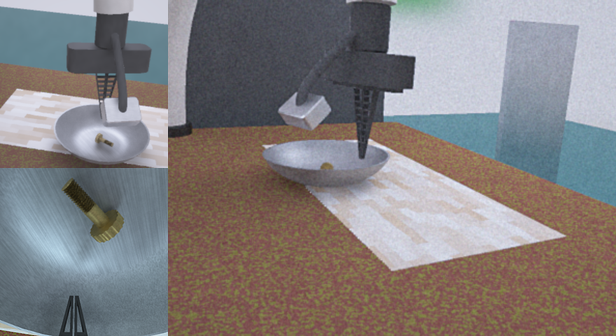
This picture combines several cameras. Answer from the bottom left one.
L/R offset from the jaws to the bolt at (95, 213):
right by 1 cm
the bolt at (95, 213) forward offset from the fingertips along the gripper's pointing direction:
1 cm
